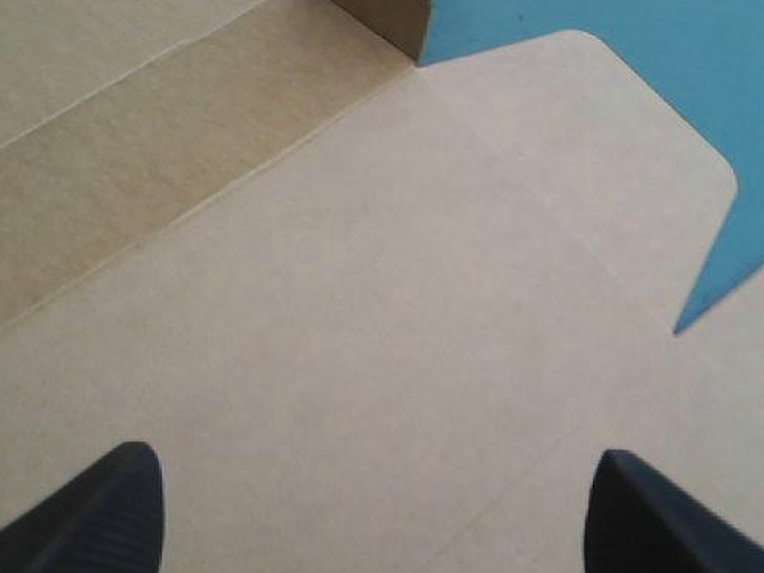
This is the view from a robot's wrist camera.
<question>Quick check: fingertips to the lid at (385,260), along the approach axis, how far, in mm? Roughly is fine. Leave out the unit.</question>
<answer>247</answer>
